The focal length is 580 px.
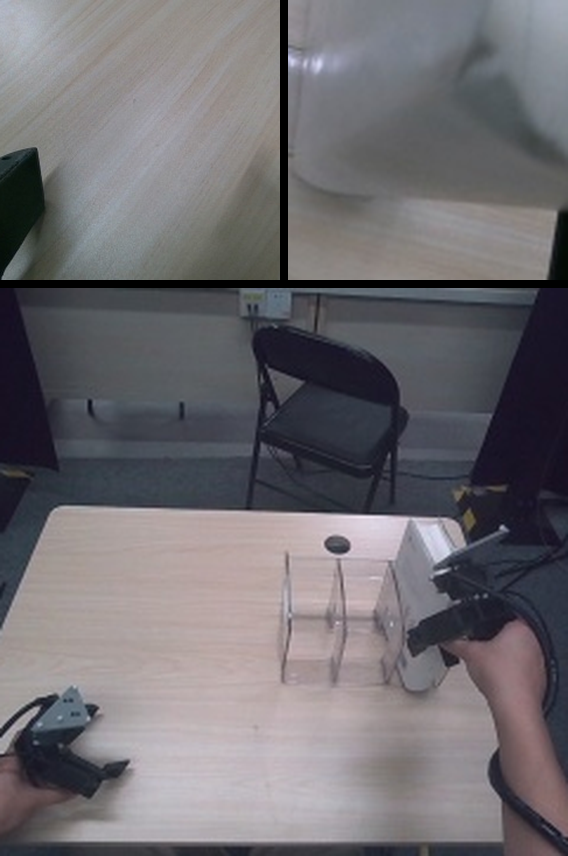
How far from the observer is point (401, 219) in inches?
10.25

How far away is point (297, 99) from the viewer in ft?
0.81

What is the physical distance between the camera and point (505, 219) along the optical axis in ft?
0.89

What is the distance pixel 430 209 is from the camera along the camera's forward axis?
26.4 cm

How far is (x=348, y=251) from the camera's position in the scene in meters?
0.25

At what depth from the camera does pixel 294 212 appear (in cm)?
24.8

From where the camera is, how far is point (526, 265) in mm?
273

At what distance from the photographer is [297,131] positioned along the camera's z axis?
0.788 feet
